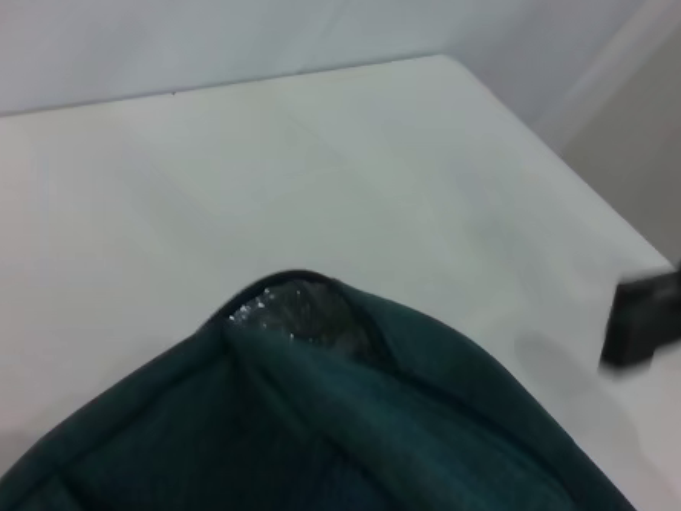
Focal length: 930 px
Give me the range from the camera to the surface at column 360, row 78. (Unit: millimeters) 740 mm.
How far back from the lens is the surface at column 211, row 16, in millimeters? 536 mm.
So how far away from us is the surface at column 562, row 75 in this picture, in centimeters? 118.5 cm.
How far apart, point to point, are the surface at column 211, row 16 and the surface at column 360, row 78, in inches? 8.8 in.
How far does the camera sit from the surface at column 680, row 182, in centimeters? 145.0 cm.
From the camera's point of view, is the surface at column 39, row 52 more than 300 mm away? Yes.
